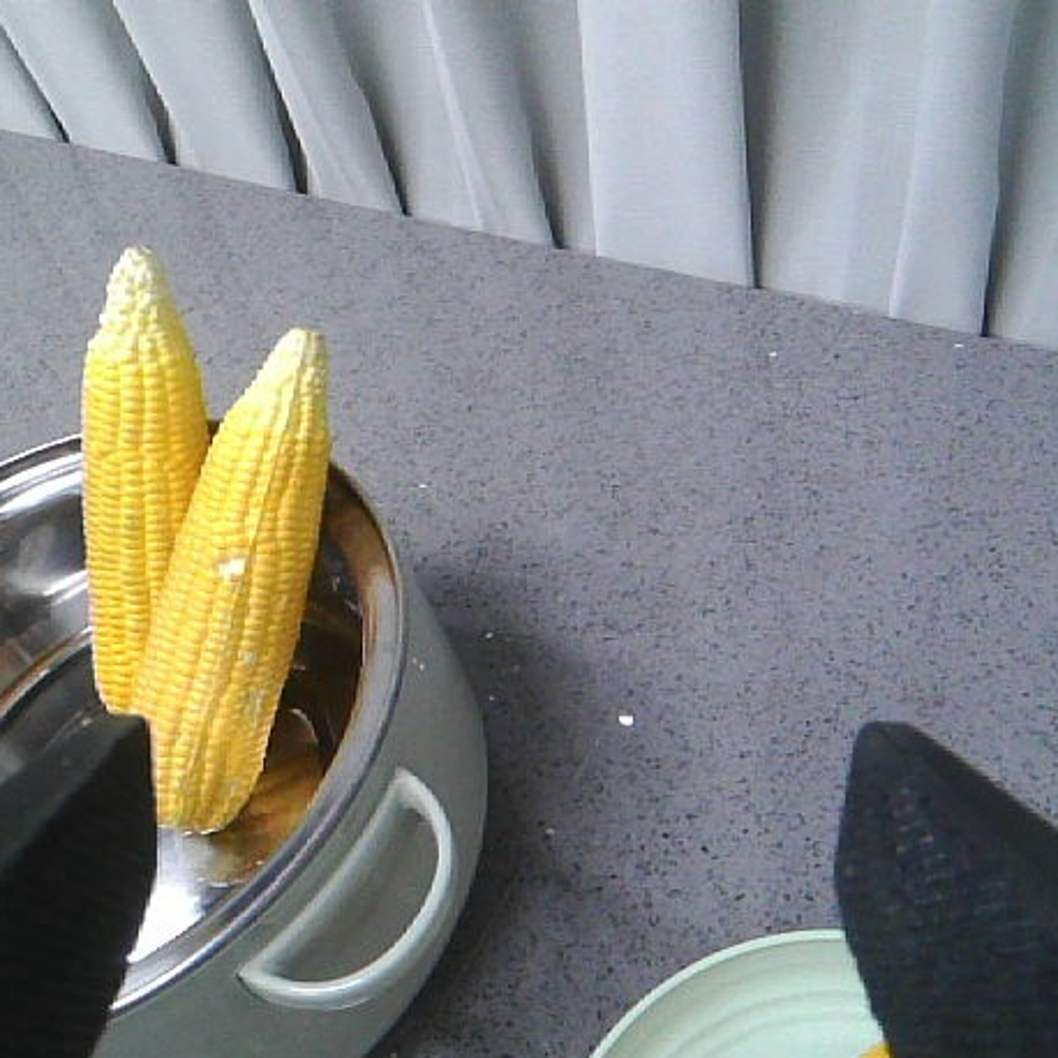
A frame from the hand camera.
Would the corn cob near (227, 617) go between two walls 9 cm apart?
=> Yes.
longest dimension the corn cob near (227, 617)
In centimetres, please. No need to be exact. Leave out the unit.
=> 17
how far away is the corn cob near (227, 617) from the camera in this shot
In centimetres, please. No need to be exact. Leave out the unit.
=> 38
